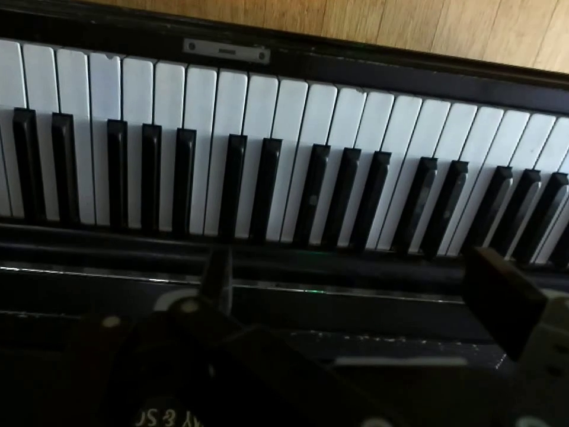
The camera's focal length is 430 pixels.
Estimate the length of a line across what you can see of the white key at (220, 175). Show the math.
Real span: about 14.6 cm
Endpoints: (213, 235), (234, 71)
Apparent span = sqrt((234 - 213)^2 + (235 - 71)^2) = 165 px
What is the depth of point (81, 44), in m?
0.333
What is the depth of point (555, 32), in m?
1.030
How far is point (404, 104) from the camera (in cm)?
35.0
